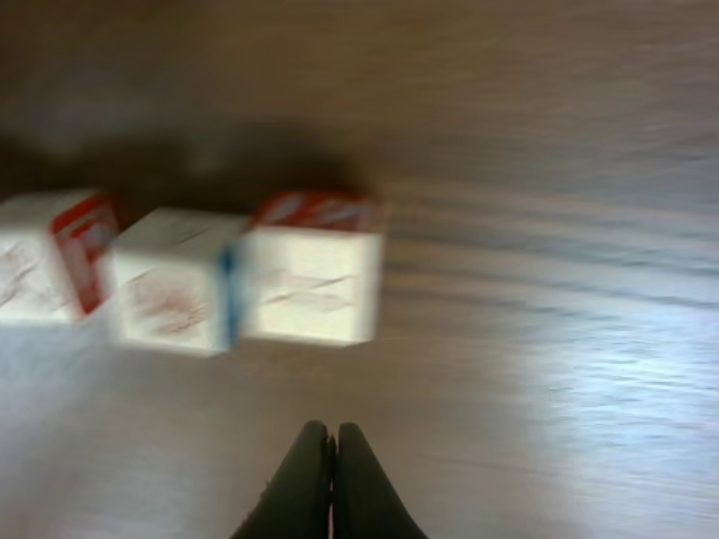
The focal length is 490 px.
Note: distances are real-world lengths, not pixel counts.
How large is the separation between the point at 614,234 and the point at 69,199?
0.519ft

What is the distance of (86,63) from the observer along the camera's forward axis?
0.130m

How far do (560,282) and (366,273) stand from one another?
64 mm

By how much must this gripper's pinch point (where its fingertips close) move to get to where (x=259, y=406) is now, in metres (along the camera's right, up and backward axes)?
(-0.031, -0.017, -0.085)

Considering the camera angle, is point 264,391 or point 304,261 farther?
point 264,391

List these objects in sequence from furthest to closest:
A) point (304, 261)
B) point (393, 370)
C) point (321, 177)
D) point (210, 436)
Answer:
point (210, 436) → point (393, 370) → point (321, 177) → point (304, 261)

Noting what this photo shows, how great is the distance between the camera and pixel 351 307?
12.1 cm

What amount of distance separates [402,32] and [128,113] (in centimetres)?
7.9

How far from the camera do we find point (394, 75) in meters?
0.125

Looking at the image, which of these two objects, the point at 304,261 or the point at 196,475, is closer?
the point at 304,261

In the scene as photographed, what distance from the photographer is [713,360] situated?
15.3 centimetres

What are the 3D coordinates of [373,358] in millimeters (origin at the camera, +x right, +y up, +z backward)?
(5, -30, -164)

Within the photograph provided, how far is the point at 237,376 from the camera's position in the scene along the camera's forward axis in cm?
17.4

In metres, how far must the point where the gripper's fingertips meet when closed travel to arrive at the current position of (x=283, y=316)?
0.039

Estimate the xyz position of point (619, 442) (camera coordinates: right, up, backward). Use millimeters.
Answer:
(88, -59, -171)

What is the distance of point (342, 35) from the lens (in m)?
0.122

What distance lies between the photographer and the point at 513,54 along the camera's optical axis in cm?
12.1

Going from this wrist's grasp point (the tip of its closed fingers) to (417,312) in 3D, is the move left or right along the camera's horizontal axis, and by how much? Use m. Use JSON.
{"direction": "right", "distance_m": 0.024}

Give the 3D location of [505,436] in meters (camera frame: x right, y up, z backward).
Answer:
(0.051, -0.059, -0.174)

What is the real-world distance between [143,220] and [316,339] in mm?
64

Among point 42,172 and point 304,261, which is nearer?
point 304,261

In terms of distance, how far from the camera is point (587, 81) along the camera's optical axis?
12.2 centimetres

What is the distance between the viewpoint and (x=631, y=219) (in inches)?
5.36

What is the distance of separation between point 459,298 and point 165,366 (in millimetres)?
108

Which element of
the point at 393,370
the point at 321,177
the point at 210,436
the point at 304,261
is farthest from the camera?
the point at 210,436

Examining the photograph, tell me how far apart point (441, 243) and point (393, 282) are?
19 millimetres

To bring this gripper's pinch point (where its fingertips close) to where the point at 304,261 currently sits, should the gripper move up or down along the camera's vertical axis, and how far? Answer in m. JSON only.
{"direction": "up", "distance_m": 0.036}
